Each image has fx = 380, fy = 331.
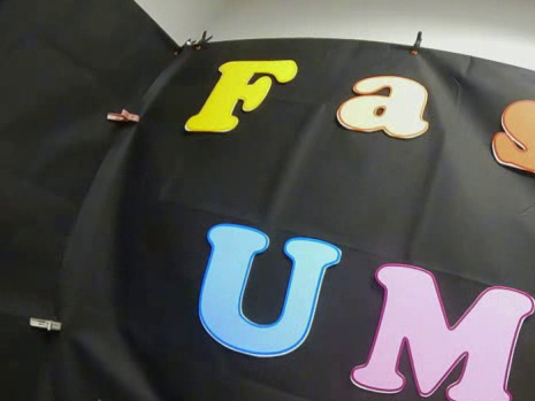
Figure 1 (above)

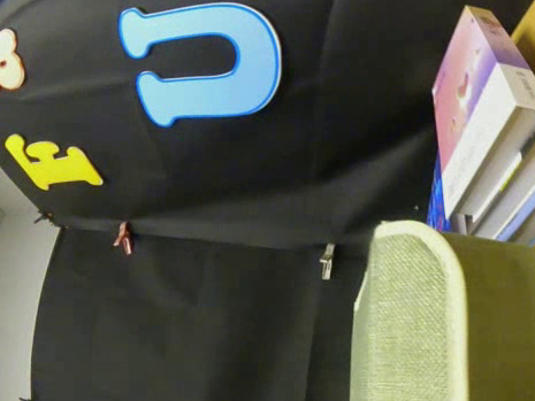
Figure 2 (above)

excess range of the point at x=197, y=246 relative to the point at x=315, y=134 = 43 cm.
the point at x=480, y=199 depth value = 28 cm.
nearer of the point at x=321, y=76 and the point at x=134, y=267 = The point at x=321, y=76.
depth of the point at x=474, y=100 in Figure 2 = 28 cm.
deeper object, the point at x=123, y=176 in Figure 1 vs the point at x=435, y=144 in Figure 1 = The point at x=123, y=176 in Figure 1.
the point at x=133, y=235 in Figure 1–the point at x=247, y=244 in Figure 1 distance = 39 cm.
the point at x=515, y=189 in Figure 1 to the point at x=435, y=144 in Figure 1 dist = 23 cm.
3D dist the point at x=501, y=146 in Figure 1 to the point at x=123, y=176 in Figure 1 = 111 cm.
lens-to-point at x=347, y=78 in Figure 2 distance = 63 cm.
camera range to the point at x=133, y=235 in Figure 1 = 107 cm.
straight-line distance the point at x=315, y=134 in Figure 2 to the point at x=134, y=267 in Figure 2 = 80 cm.
